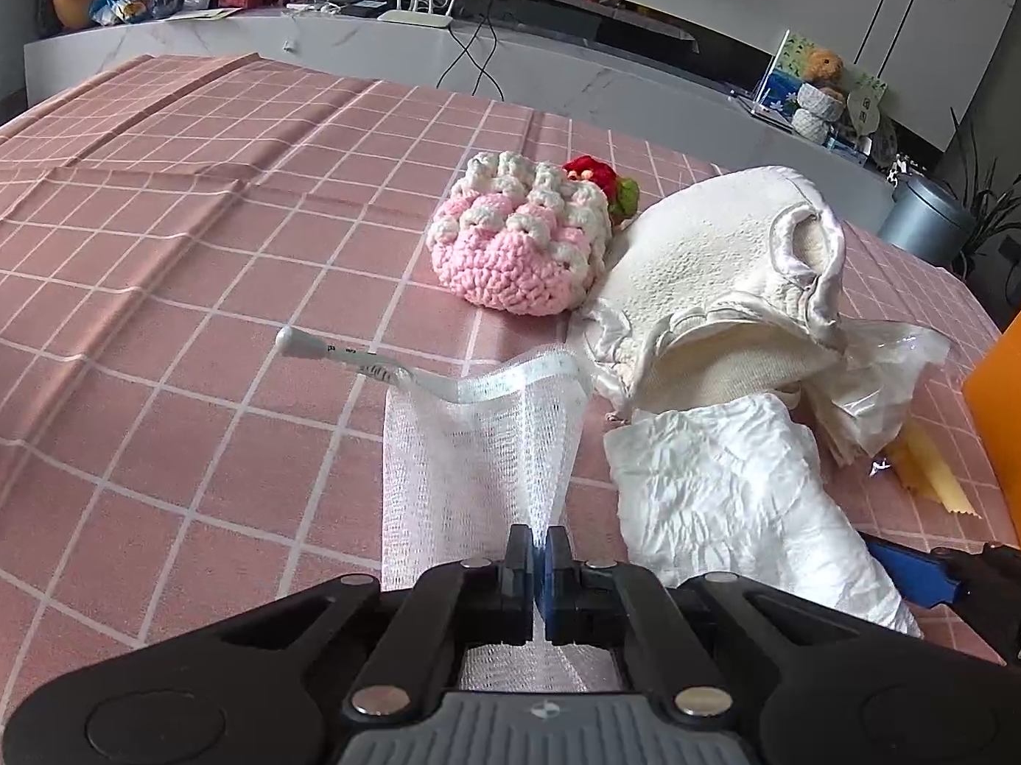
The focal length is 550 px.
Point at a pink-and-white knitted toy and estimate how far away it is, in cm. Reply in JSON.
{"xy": [518, 238], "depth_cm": 22.6}
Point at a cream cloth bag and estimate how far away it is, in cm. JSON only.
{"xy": [715, 302], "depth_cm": 19.5}
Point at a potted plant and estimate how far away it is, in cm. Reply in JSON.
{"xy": [993, 205], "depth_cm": 136.9}
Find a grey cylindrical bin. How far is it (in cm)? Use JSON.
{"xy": [928, 222], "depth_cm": 118.4}
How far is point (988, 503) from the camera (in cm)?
25.3
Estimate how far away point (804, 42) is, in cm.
123.6
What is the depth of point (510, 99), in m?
1.286
